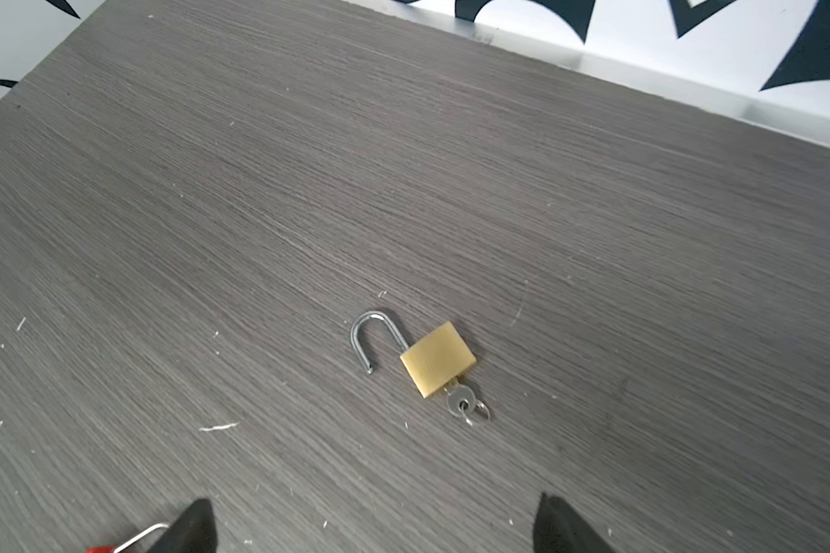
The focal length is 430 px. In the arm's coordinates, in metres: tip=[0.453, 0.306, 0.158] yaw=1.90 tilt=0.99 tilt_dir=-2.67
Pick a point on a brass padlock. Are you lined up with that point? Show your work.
Brass padlock: pixel (439, 360)
Going straight down, the gripper lands at: (433, 524)
Error right in the picture ≈ 0.009 m
Error up in the picture ≈ 0.075 m
Picture right, in the arm's axes = (cos(yaw), sin(yaw)) = (cos(1.90), sin(1.90)) = (-0.323, 0.946)
Picture up, in the arm's axes = (-sin(yaw), cos(yaw)) = (-0.946, -0.323)
Move = error right × picture right + error up × picture up = 0.009 × (-0.323, 0.946) + 0.075 × (-0.946, -0.323) = (-0.074, -0.016) m
Target = tip + move = (0.453, 0.306) + (-0.074, -0.016) = (0.379, 0.290) m
Distance to move = √((-0.074)² + (-0.016)²) = 0.076 m
Lined up (within 0.02 m)? 0.076 ≥ 0.02, so no
